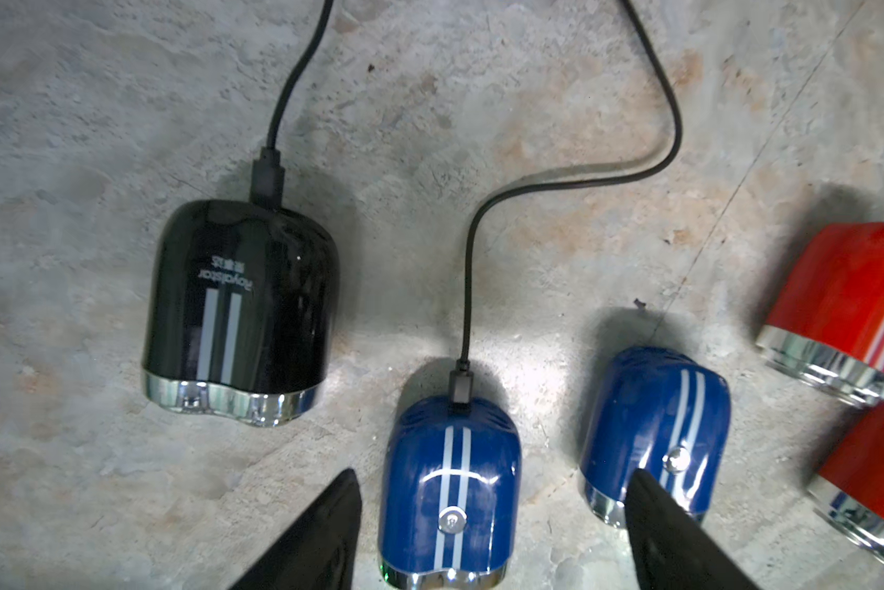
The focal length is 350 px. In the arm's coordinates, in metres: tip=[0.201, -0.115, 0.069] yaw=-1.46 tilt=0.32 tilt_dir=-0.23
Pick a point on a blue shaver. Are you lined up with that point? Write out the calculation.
Blue shaver: at (451, 466)
Going straight down, the gripper lands at: (477, 378)
Error right in the picture ≈ -0.012 m
Error up in the picture ≈ -0.019 m
Picture right, in the arm's axes = (cos(yaw), sin(yaw)) = (cos(-1.46), sin(-1.46)) = (0.111, -0.994)
Picture up, in the arm's axes = (-sin(yaw), cos(yaw)) = (0.994, 0.111)
Move = error right × picture right + error up × picture up = -0.012 × (0.111, -0.994) + (-0.019) × (0.994, 0.111) = (-0.020, 0.010) m
New position = tip + move = (0.201, -0.115) + (-0.020, 0.010) = (0.181, -0.105) m
Length of the move = √((-0.020)² + 0.010²) = 0.022 m
Lined up (within 0.02 m)? 0.022 ≥ 0.02, so no
